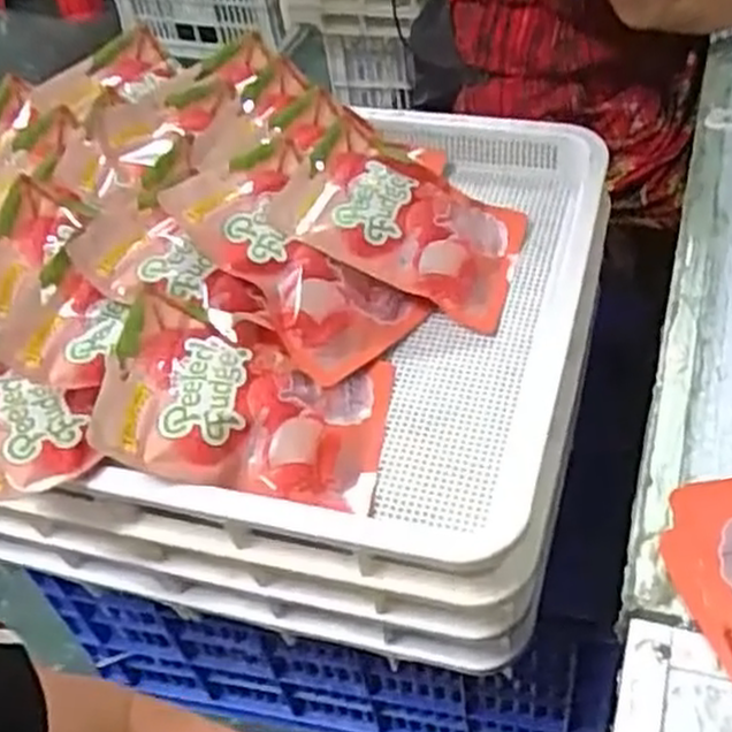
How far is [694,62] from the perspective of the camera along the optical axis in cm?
104.3

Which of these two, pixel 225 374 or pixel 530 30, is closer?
pixel 225 374

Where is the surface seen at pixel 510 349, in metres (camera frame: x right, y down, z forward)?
(0.123, -0.014, 0.744)

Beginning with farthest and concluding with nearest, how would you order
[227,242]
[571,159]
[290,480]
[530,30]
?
[530,30] → [571,159] → [227,242] → [290,480]

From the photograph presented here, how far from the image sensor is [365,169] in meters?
0.809

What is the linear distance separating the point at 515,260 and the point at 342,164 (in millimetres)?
182

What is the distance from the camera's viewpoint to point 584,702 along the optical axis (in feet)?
3.020

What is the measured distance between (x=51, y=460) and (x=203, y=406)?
117mm

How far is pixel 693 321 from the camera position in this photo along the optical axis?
69.4 centimetres

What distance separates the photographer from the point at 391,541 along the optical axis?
1.984 feet

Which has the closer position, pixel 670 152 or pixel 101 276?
pixel 101 276

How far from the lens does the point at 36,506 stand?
28.67 inches

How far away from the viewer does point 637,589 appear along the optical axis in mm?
567

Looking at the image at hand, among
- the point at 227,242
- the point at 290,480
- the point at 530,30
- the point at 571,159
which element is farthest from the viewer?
the point at 530,30

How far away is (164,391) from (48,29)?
77.53 inches

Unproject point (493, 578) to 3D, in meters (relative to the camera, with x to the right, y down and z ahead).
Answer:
(0.091, 0.151, 0.629)

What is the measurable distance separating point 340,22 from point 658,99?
1.987 feet

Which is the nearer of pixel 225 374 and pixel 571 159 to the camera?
pixel 225 374

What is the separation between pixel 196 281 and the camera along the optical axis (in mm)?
727

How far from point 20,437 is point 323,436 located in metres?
0.221

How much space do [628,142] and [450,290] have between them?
385 millimetres

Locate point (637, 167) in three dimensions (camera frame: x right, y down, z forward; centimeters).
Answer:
(31.9, -23.4, 101.8)

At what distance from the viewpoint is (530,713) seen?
3.165 feet
